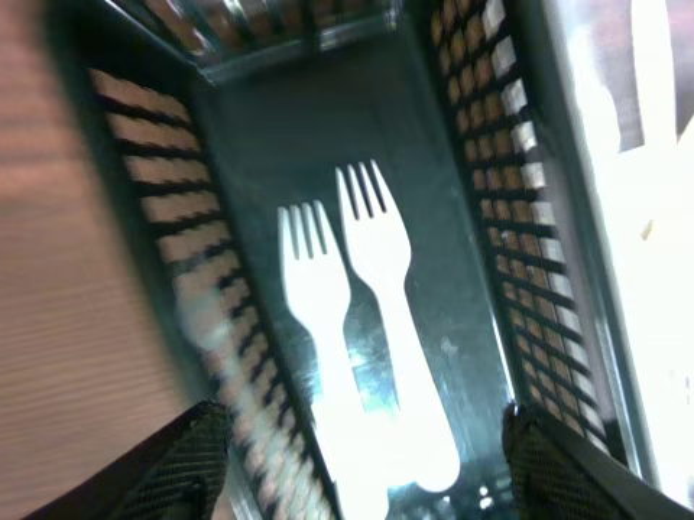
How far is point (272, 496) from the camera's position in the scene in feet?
0.527

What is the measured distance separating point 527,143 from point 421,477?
169mm

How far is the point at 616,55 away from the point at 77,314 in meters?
0.268

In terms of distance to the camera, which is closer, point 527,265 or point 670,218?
point 527,265

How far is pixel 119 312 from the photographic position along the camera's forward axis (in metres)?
0.216

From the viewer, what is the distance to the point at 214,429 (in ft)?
0.311

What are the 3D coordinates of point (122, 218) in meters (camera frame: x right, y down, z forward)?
(-0.059, -0.011, 0.125)

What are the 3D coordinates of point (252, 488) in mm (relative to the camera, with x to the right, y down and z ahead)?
(-30, 72, 148)

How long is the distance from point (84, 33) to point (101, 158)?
0.034 meters

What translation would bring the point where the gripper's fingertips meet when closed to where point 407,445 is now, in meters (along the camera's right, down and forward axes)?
(0.027, 0.056, 0.132)

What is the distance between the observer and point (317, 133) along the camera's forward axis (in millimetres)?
202

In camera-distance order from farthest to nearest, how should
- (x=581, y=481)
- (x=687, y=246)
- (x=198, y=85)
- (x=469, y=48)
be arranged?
1. (x=687, y=246)
2. (x=198, y=85)
3. (x=469, y=48)
4. (x=581, y=481)

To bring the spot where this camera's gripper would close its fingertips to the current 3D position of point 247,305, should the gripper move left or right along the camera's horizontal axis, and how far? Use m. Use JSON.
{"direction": "left", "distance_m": 0.043}

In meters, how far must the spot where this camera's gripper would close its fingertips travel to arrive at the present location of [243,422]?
0.074

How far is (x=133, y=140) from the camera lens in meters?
0.141

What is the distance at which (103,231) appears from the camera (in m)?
0.210

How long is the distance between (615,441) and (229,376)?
130 mm

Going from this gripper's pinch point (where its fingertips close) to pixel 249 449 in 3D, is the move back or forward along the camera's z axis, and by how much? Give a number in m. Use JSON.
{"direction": "forward", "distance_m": 0.060}

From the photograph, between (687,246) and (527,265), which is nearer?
(527,265)

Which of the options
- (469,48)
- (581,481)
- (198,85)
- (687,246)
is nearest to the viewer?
(581,481)

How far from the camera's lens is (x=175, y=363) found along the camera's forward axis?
0.132m

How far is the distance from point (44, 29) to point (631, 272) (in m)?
0.241

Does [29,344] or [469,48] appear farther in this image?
[29,344]

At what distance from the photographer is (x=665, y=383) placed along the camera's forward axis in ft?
0.755

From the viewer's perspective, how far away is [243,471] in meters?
0.146

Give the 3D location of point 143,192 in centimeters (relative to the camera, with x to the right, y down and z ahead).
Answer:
(-5.9, -1.9, 13.7)

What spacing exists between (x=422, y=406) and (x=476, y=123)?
0.434 feet
